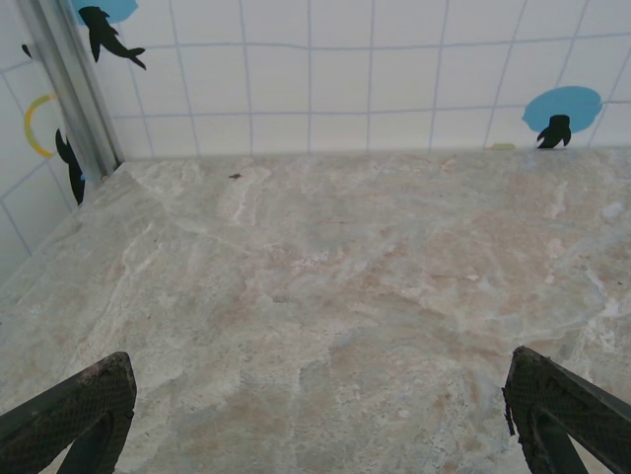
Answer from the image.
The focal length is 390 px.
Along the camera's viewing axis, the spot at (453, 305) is 262mm out.
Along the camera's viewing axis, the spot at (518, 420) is 90mm out.
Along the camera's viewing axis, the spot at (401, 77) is 445mm out.
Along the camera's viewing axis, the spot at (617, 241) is 307mm out.
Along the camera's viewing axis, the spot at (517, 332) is 242mm out.
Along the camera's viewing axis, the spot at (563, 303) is 258mm out.
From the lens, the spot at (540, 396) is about 81mm away.
